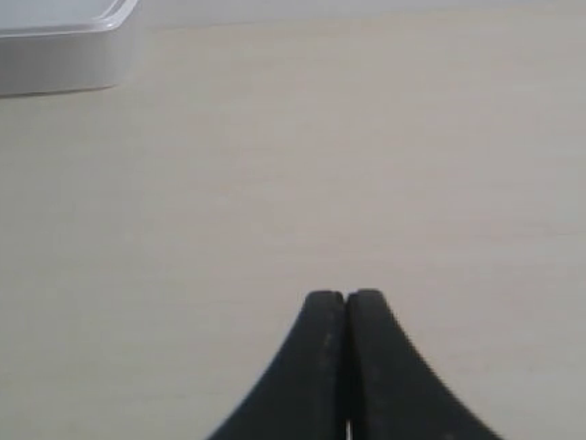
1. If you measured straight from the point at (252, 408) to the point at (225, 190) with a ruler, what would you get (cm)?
about 39.0 cm
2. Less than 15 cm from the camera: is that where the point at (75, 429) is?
nope
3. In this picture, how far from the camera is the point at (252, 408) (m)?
about 0.083 m
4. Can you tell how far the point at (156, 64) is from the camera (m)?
about 0.633 m
